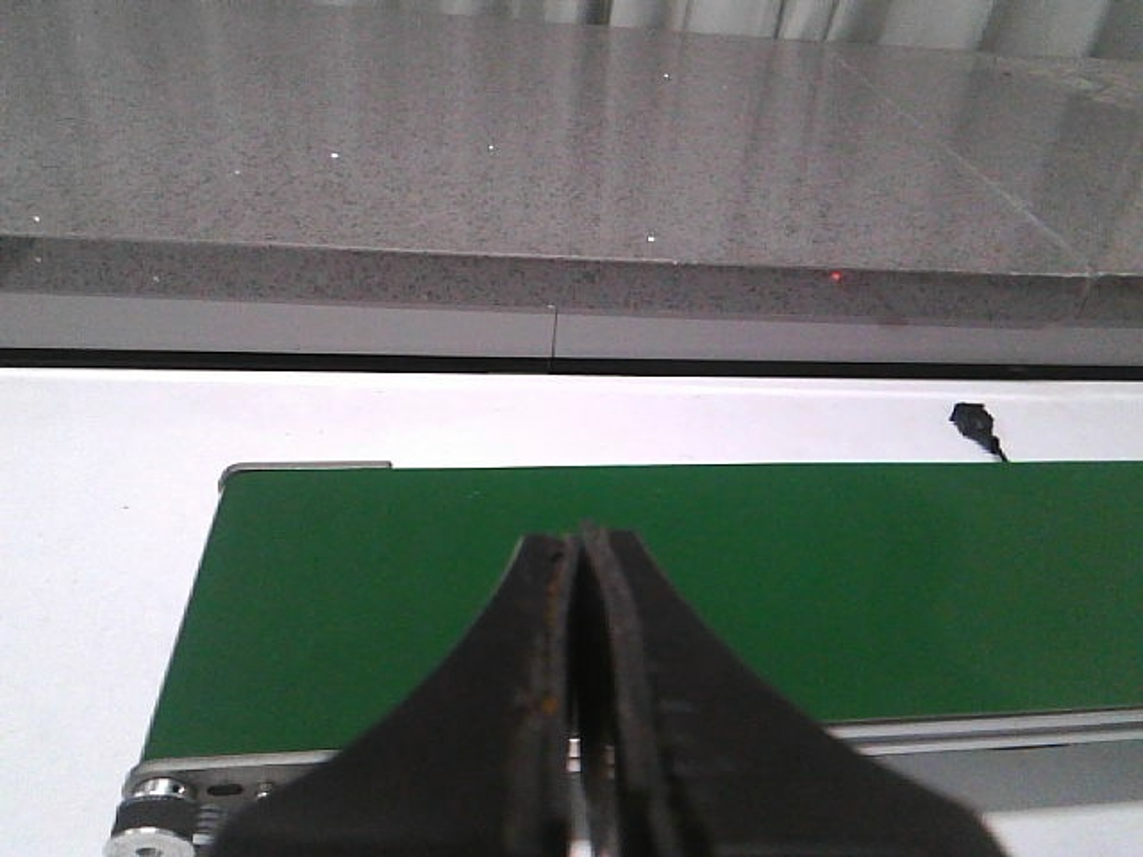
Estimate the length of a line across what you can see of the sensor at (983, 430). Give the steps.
Actual span ≈ 4.0 cm
Endpoints: (956, 403), (999, 446)
Span in pixels = √((999 − 956)² + (446 − 403)²) = 61 px
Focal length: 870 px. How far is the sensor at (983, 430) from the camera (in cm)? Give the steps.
Distance from the camera = focal length × actual span ÷ span in pixels = 870 × 4.0 ÷ 61 = 57.0 cm
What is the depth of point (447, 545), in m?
0.394
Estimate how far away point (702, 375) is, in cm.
64.9
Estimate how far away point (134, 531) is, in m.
0.475
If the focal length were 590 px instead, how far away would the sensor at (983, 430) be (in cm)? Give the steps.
Distance from the camera = focal length × actual span ÷ span in pixels = 590 × 4.0 ÷ 61 = 38.7 cm
